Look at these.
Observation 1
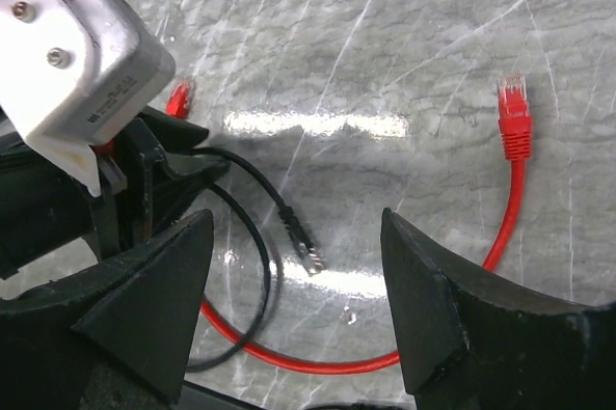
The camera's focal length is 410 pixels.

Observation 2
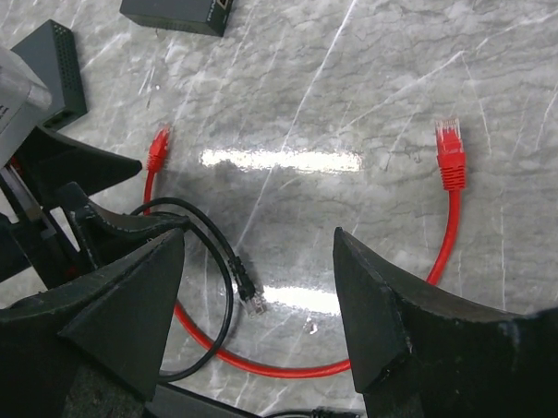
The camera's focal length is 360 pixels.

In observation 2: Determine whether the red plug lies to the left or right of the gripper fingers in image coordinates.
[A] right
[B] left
[A] right
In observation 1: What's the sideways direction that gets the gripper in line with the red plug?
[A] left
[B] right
[B] right
